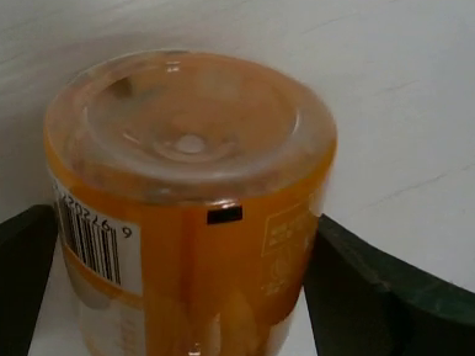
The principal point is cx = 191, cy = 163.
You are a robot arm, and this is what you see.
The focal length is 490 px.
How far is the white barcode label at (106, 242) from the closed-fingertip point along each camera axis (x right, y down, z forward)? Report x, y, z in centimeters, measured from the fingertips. (-1.1, -0.2, -5.7)
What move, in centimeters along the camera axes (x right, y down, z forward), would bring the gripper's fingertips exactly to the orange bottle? (0.5, -1.8, -5.2)
